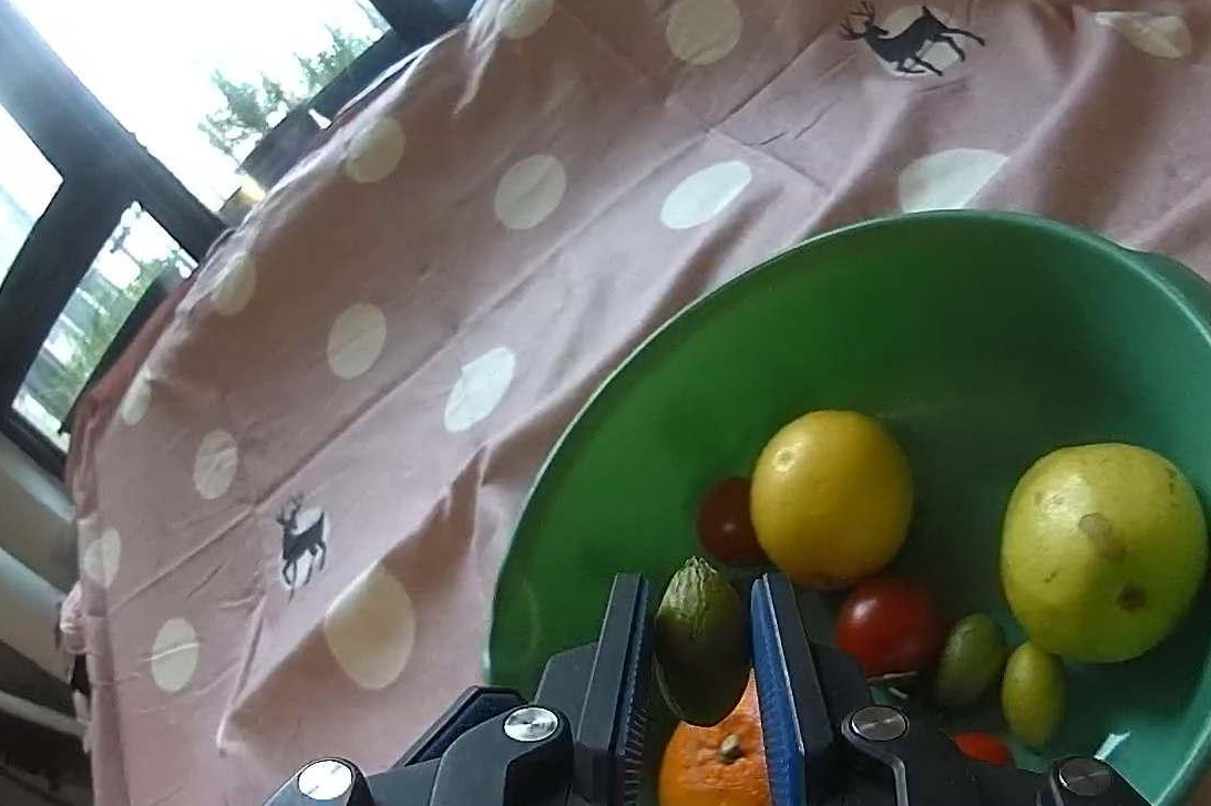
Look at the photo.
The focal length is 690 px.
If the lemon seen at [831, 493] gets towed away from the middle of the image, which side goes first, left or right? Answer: Right.
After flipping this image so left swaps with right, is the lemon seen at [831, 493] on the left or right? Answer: Left.
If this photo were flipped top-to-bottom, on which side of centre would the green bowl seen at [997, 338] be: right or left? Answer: Right.
